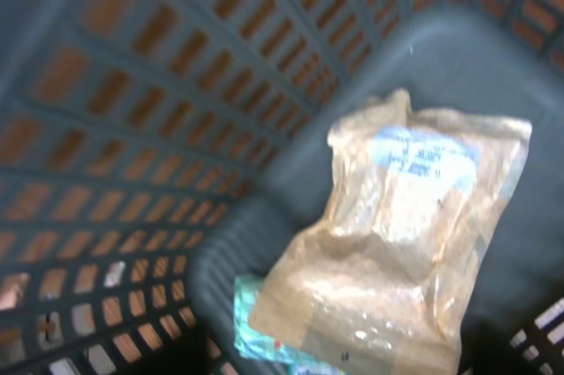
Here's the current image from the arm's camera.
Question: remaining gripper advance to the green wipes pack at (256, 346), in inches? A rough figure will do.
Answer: About 6 inches

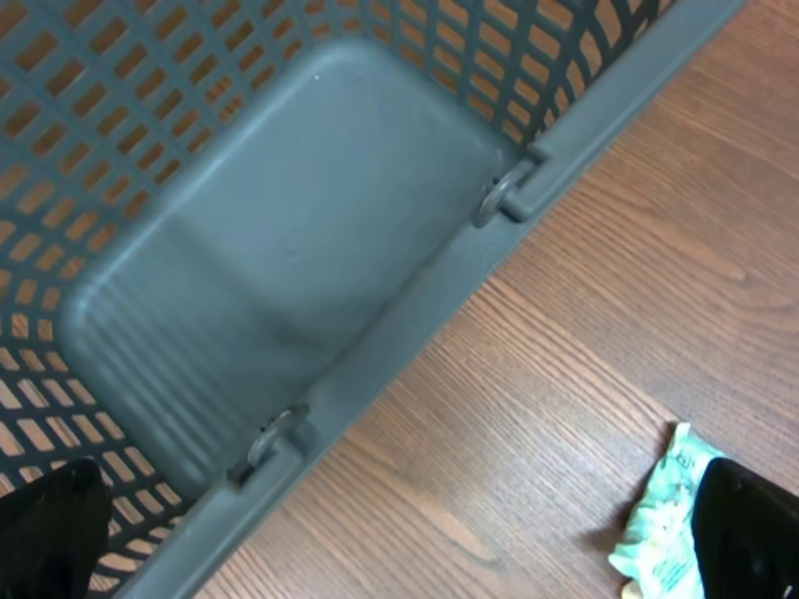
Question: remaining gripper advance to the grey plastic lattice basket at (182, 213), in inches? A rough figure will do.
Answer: About 14 inches

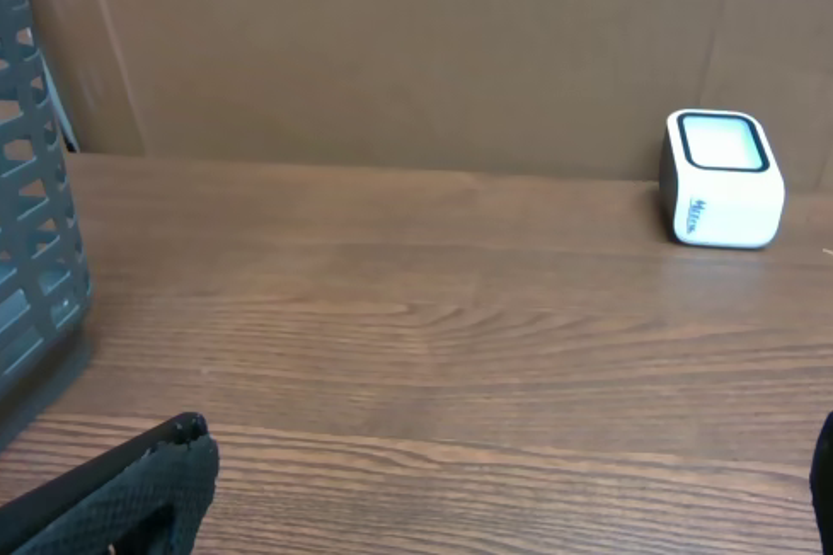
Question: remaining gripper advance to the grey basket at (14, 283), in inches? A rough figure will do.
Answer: About 7 inches

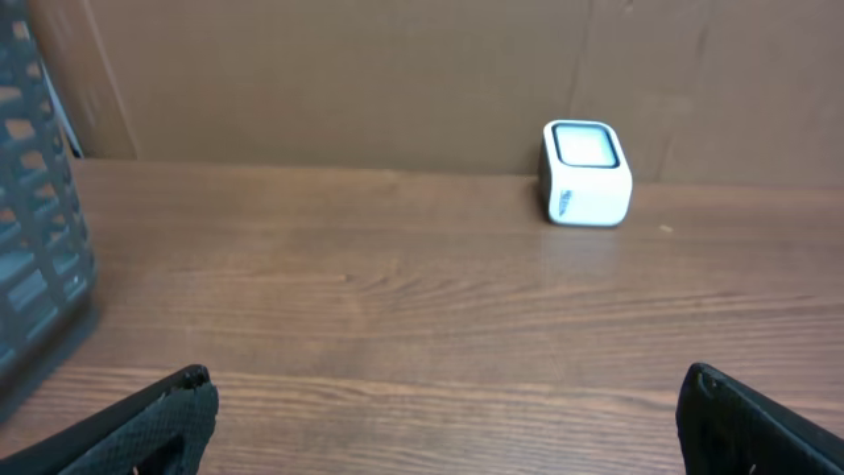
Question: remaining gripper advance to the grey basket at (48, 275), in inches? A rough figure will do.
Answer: About 7 inches

